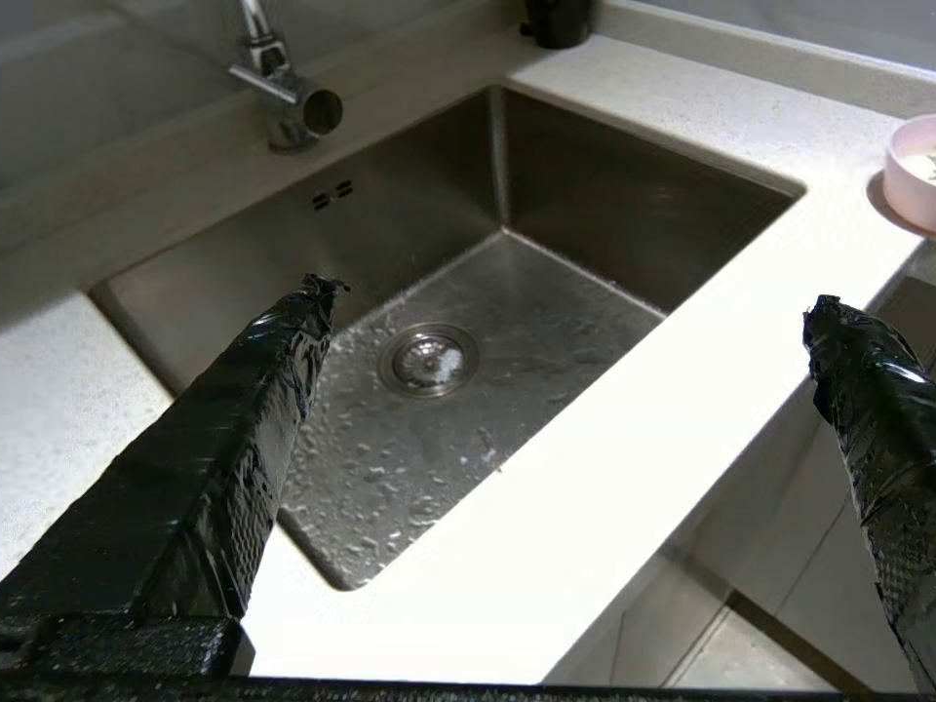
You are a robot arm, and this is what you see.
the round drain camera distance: 73.8 cm.
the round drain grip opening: 11.2 cm.
